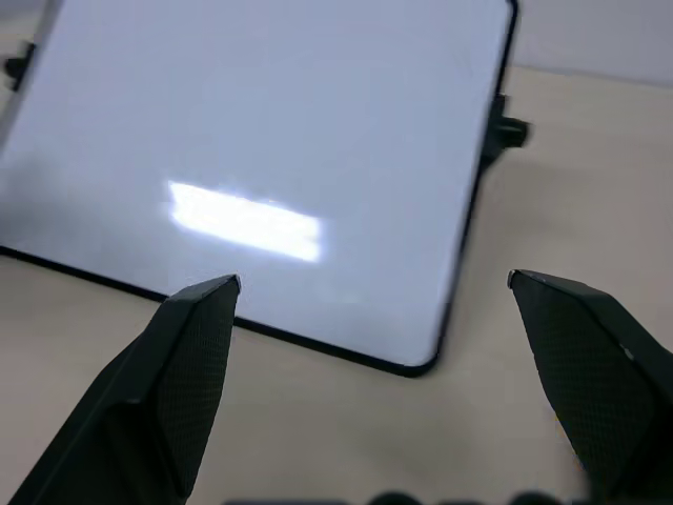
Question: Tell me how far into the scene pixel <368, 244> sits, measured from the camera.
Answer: 0.207 meters

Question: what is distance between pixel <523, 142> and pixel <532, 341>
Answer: 0.149 meters

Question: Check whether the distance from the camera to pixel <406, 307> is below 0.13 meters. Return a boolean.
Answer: false

